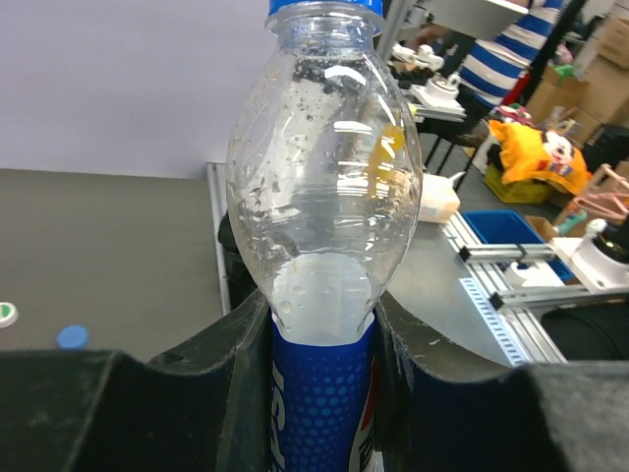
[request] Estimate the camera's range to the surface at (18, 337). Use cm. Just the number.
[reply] 47.0
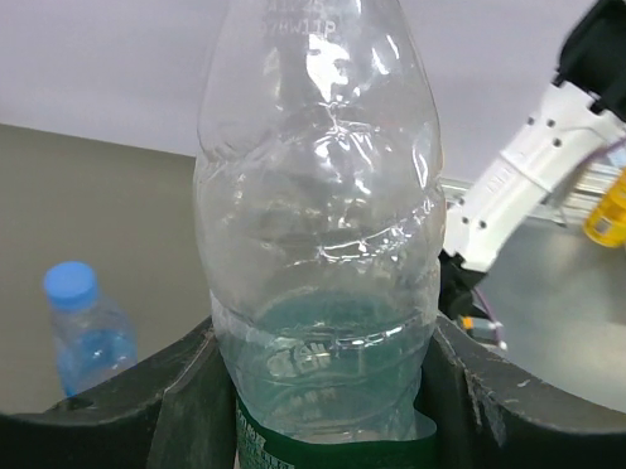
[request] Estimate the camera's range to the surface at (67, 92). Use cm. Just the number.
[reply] 79.0
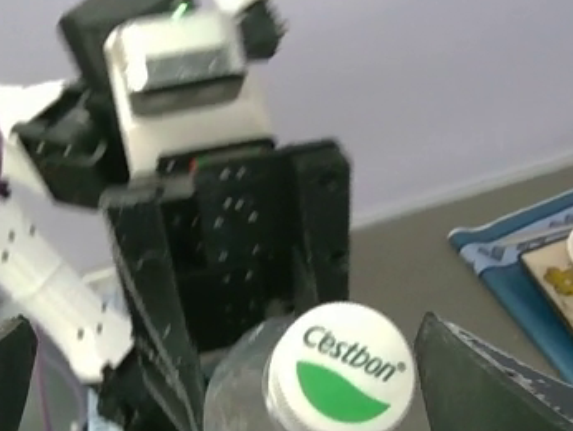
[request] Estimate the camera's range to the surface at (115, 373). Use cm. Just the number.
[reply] 60.9
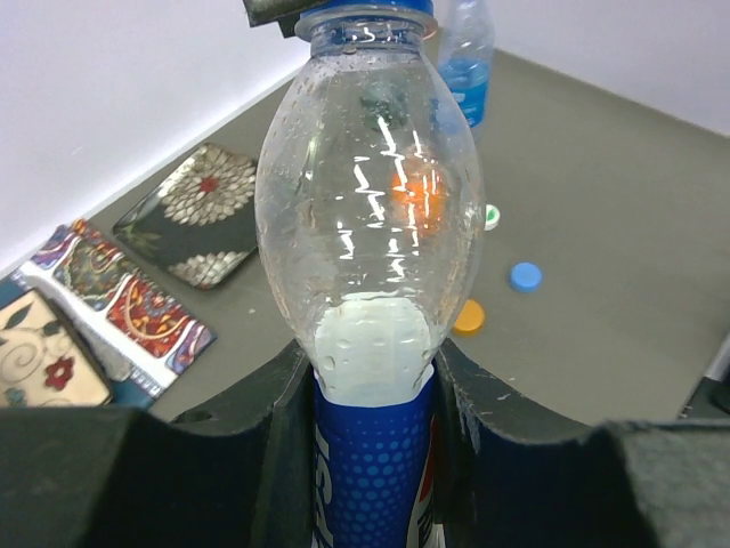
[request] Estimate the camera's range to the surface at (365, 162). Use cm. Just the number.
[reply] 8.8
